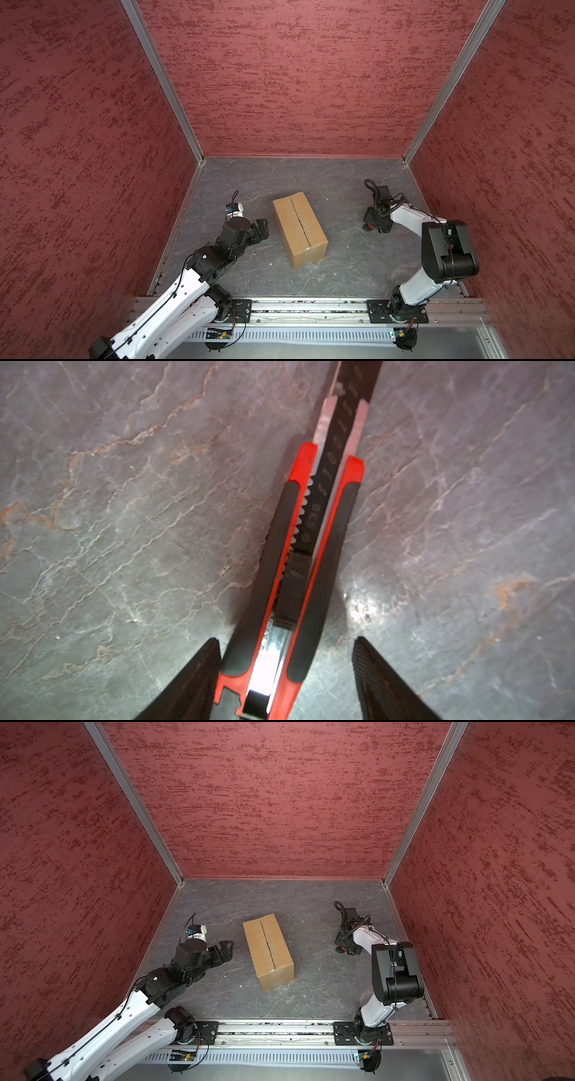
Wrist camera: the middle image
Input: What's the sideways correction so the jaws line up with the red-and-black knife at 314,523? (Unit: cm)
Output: 1.4 centimetres right.
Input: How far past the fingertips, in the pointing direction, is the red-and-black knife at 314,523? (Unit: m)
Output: 0.019 metres.
